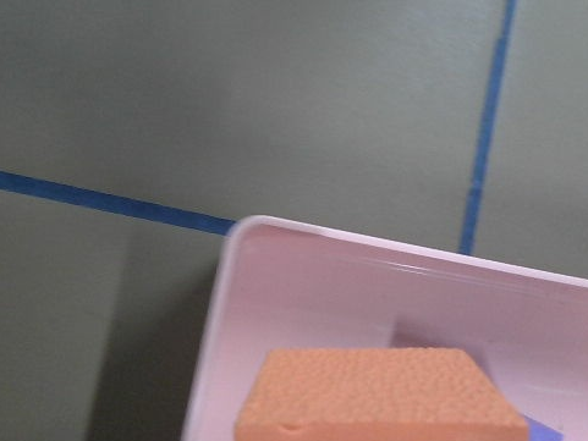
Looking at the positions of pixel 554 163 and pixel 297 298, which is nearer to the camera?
pixel 297 298

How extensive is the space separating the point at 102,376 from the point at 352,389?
0.841 ft

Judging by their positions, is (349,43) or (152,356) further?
(349,43)

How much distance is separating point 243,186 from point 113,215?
0.077 meters

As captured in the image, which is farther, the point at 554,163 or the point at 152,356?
the point at 554,163

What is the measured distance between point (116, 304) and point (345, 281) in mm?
135

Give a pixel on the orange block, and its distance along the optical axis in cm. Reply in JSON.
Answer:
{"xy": [378, 425], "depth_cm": 9.9}

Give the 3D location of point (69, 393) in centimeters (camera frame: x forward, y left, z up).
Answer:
(32.9, 12.6, -9.7)

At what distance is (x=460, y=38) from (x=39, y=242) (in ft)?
0.952

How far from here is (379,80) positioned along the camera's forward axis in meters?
0.363

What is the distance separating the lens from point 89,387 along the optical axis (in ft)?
1.085

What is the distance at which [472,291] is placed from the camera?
14.40 inches

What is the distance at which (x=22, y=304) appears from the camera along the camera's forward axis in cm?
32.7

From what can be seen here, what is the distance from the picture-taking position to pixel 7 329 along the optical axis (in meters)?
0.325

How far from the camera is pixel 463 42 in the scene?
1.222ft

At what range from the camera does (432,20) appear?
370 mm

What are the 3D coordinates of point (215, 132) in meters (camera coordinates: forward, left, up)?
(0.346, 0.047, 0.053)

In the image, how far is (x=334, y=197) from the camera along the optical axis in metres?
0.355
